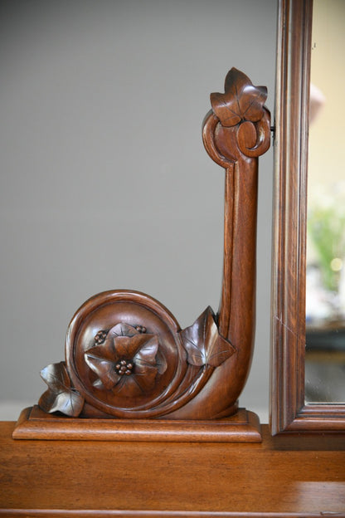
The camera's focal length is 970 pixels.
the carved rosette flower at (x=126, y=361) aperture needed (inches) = 3.1
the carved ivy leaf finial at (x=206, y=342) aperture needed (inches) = 2.0
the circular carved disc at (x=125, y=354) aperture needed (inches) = 4.7
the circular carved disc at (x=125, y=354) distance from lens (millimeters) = 996
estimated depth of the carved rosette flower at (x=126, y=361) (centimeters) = 100.0
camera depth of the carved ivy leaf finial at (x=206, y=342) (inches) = 39.5
